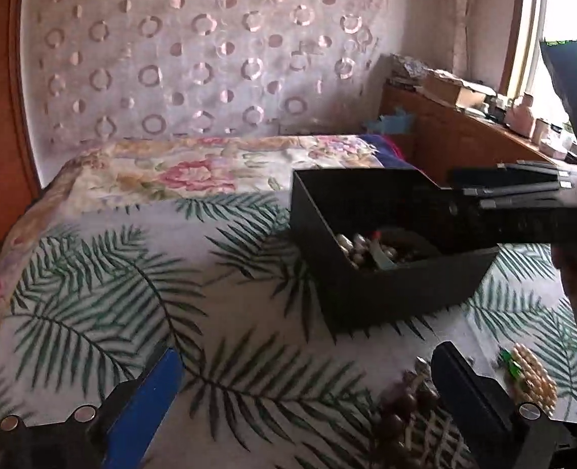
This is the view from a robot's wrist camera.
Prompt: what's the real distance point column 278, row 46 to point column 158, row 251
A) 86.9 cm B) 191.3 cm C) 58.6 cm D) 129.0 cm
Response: B

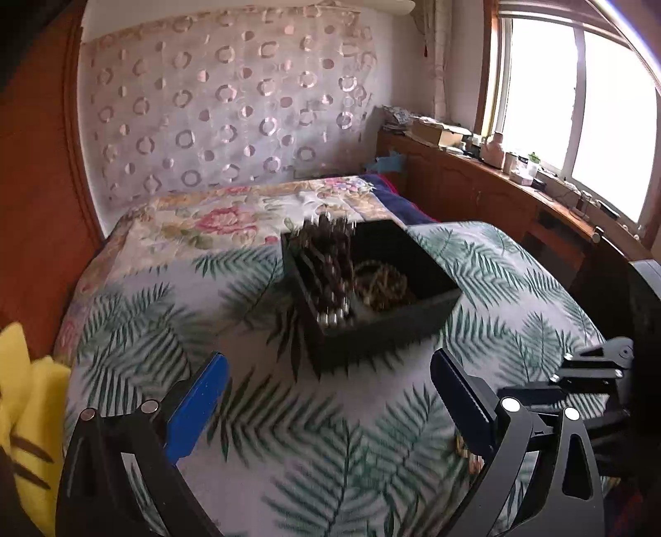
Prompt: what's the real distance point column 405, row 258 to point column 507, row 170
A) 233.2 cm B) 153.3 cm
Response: B

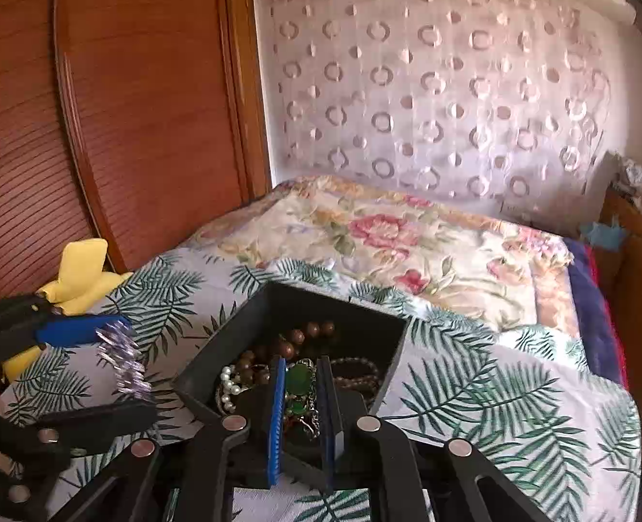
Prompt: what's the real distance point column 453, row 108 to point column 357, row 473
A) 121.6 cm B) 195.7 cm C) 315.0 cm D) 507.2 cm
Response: B

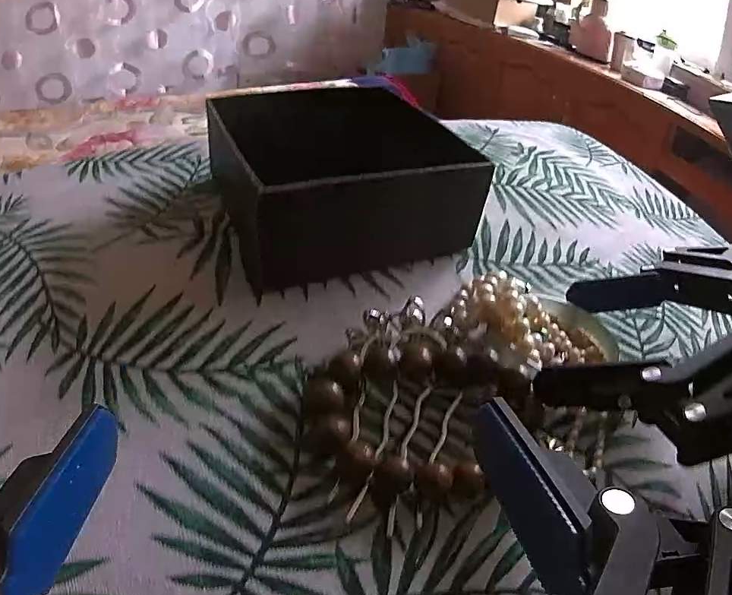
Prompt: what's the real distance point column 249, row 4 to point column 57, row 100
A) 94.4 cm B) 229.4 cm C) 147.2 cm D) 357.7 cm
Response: A

